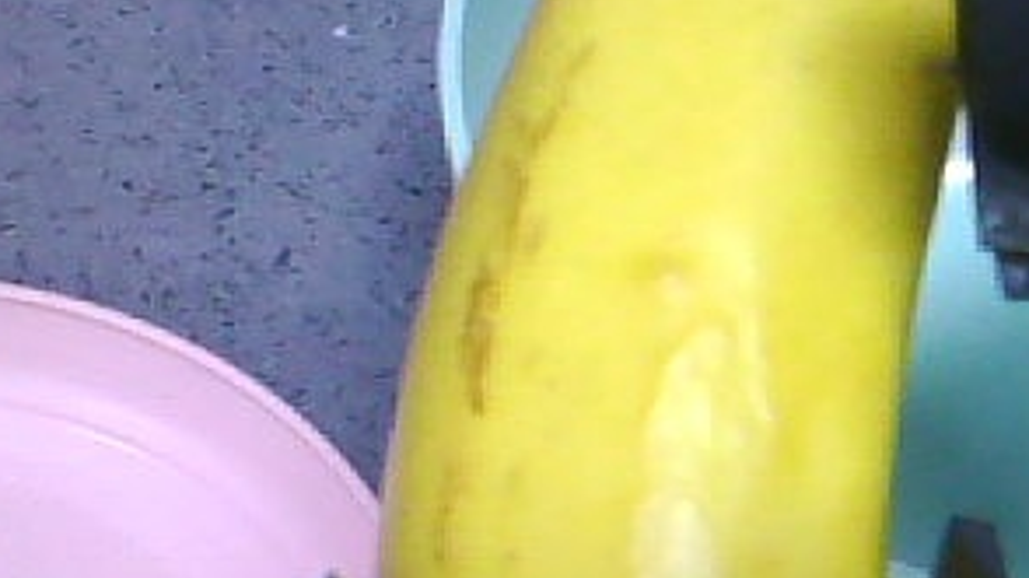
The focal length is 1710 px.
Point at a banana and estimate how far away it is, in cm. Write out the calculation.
Position in the image: (652, 460)
Edge pixels: (404, 394), (896, 434)
Span in pixels = √((896 − 404)² + (434 − 394)²) = 494 px
Real span ≈ 3.4 cm
Distance = focal length × real span / span in pixels = 1710 × 3.4 / 494 = 11.8 cm
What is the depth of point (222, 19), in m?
0.406
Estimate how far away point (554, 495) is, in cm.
10.9
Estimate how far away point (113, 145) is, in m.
0.378
